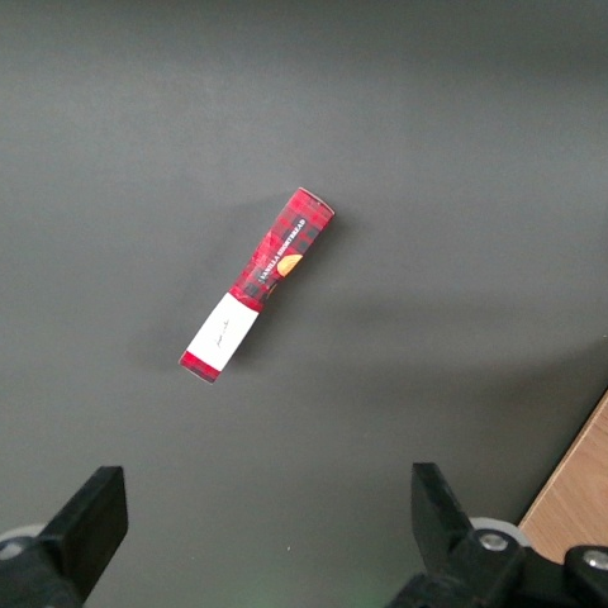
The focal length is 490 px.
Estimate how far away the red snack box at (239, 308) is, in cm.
49.5
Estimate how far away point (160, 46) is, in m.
0.49
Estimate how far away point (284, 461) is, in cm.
61.2
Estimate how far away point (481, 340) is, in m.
0.58
